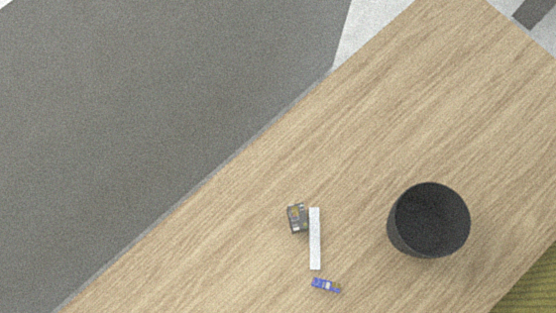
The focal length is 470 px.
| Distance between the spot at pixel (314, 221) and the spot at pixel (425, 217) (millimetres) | 274 |
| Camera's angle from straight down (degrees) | 18 |
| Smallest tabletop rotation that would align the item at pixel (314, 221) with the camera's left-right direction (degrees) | 90 |
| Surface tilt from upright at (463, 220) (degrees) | 4 |
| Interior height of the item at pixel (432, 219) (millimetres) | 128 |
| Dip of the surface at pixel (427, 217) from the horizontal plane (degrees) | 0 |
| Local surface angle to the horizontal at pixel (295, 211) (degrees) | 1 |
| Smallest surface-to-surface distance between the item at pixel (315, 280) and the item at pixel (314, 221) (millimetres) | 17 |
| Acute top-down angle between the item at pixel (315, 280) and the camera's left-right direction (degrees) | 14 |
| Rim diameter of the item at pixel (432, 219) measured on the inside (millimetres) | 163 |
